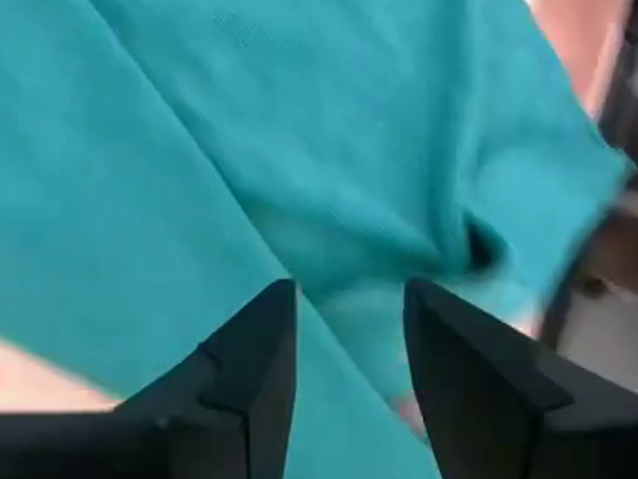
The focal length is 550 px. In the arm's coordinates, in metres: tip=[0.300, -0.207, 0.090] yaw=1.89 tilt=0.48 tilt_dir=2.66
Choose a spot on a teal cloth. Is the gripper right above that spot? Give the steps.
Teal cloth: pixel (128, 108)
Where the gripper would land: (250, 264)
Error right in the image ≈ -0.040 m
Error up in the image ≈ 0.052 m
Image right, in the arm's axes = (cos(yaw), sin(yaw)) = (cos(1.89), sin(1.89)) = (-0.314, 0.949)
Image up, in the arm's axes = (-sin(yaw), cos(yaw)) = (-0.949, -0.314)
Move = error right × image right + error up × image up = -0.040 × (-0.314, 0.949) + 0.052 × (-0.949, -0.314) = (-0.037, -0.054) m
New position = tip + move = (0.300, -0.207) + (-0.037, -0.054) = (0.263, -0.261) m
Distance to move = √((-0.037)² + (-0.054)²) = 0.065 m
Lined up (within 0.02 m)? 0.065 ≥ 0.02, so no
